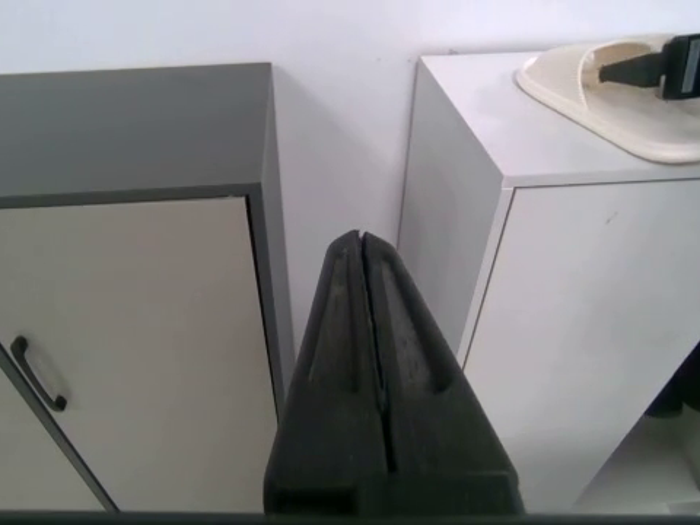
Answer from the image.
Input: is pixel 96,428 closer than 400 mm to the camera
Output: nope
Input: Does the camera see pixel 183,95 from a shorter distance than pixel 375,41?
Output: yep
Input: What's the extra depth of pixel 623,500 beyond pixel 627,148?
Output: 441 mm
Input: distance from camera to pixel 503,365?
Output: 486 mm
